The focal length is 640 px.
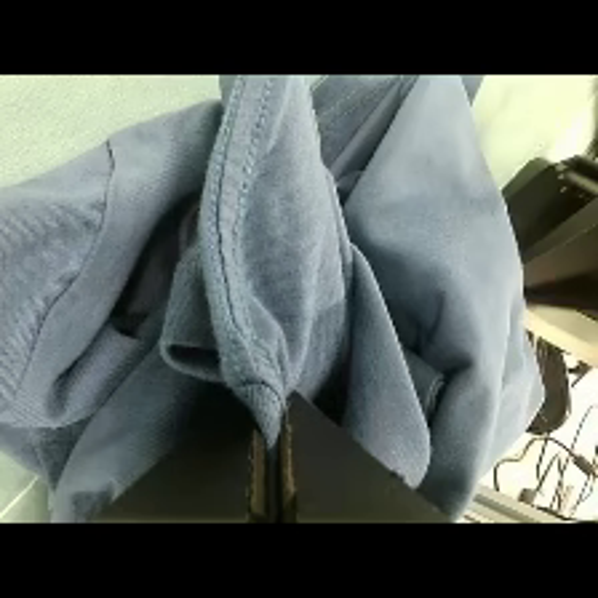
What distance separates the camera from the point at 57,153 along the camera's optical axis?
18.0cm

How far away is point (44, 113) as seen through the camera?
0.574 feet

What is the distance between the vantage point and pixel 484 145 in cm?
39.5

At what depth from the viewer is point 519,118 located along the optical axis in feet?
1.399

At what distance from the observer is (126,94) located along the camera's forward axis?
0.193 meters

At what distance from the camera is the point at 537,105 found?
44.7 centimetres

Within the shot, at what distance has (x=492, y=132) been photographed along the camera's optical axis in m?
0.400

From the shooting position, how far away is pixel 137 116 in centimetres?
19.7

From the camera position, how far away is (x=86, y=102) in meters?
0.184

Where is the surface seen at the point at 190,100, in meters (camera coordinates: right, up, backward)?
(-0.029, 0.069, -0.211)
